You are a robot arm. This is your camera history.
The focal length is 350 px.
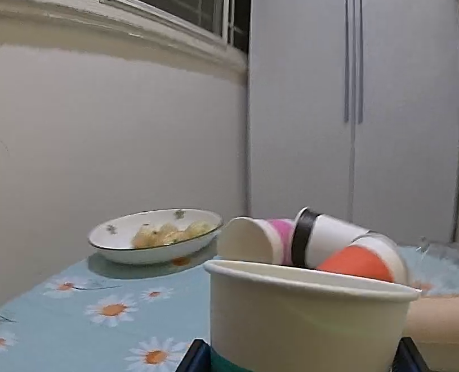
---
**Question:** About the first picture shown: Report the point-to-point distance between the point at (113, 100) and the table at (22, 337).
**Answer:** 0.73 meters

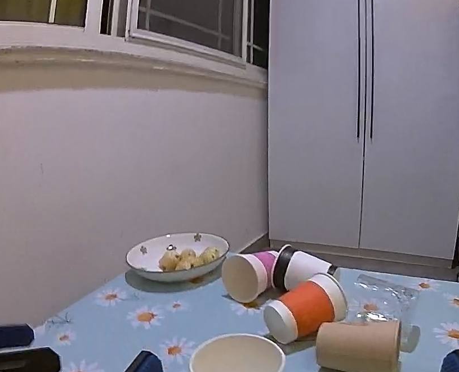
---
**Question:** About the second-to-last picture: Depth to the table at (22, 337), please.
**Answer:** 0.28 meters

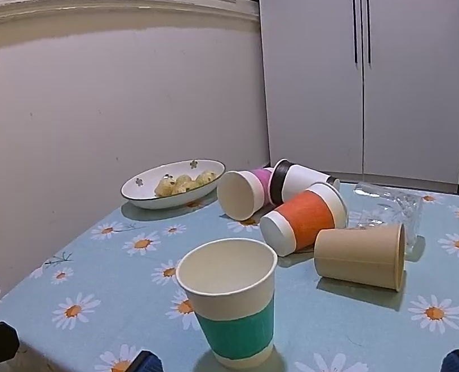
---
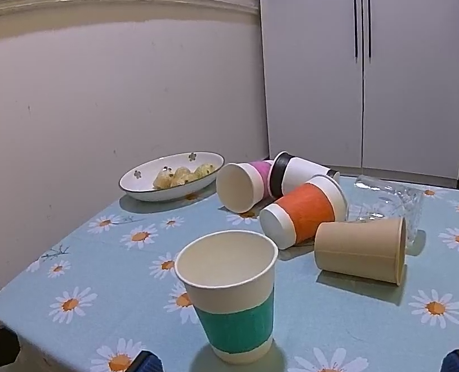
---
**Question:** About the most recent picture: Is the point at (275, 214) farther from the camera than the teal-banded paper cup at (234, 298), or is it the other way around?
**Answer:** the point at (275, 214)

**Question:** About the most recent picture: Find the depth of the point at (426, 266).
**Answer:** 0.33 meters

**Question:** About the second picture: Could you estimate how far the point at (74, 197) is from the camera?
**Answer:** 0.84 meters

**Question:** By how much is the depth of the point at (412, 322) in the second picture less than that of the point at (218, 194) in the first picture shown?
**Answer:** 1.10 meters

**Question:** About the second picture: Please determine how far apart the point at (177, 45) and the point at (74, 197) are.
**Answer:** 0.63 meters

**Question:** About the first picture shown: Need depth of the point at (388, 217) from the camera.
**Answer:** 1.47 meters

